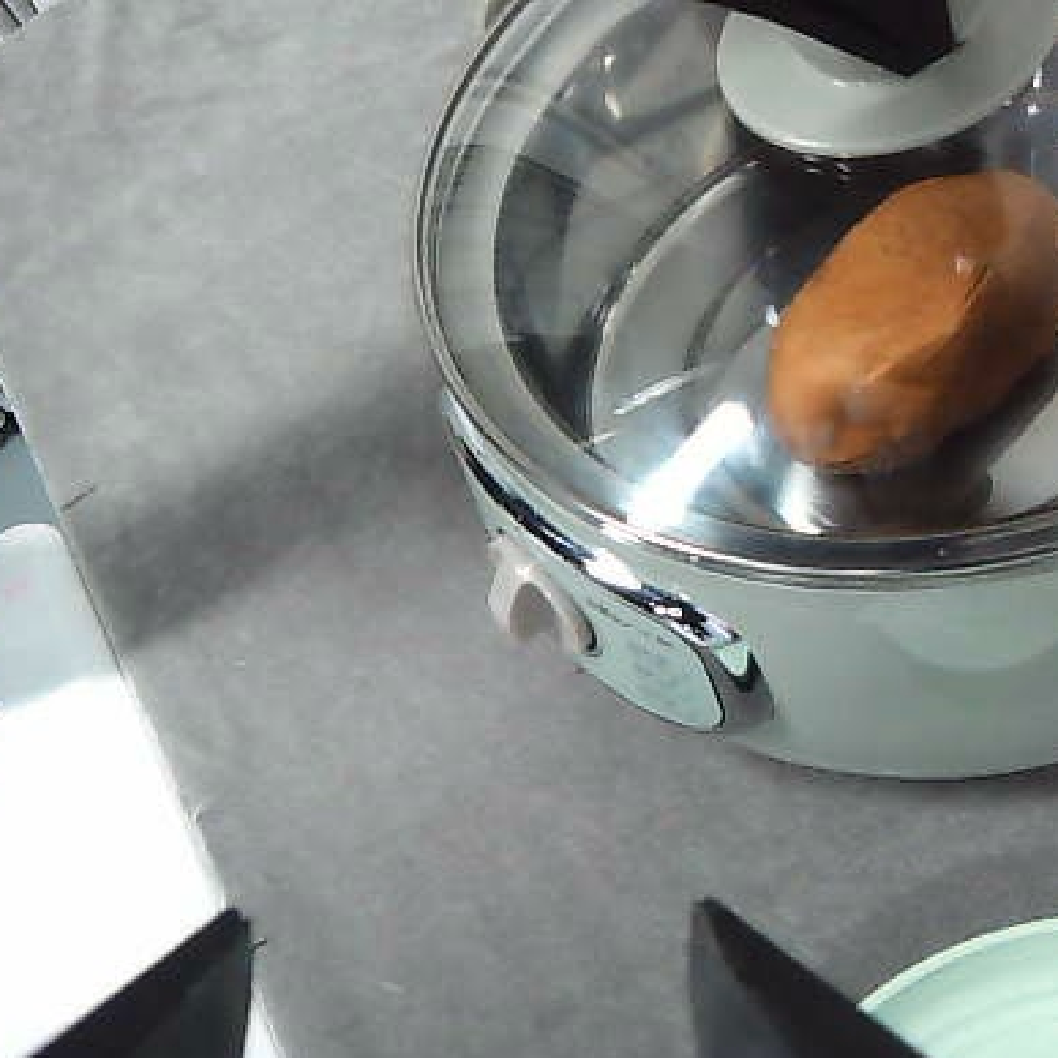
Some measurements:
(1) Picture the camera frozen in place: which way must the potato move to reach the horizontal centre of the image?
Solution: Left
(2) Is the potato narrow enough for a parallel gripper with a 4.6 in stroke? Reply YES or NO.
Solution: YES
